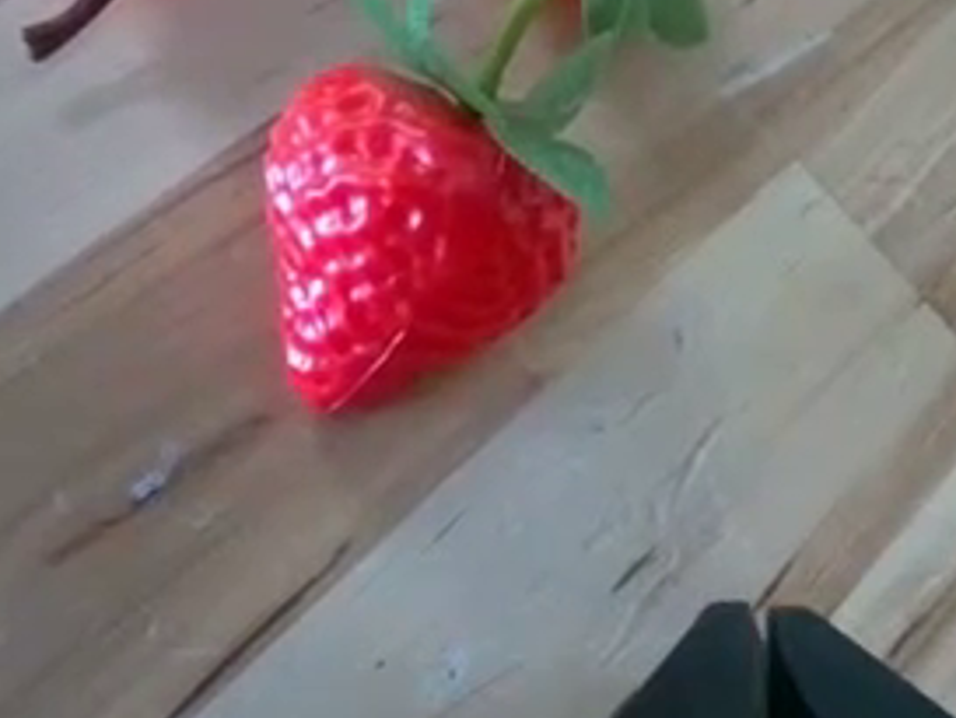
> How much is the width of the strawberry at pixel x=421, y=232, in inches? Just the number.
1.1
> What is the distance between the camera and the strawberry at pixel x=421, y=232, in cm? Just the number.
10.6
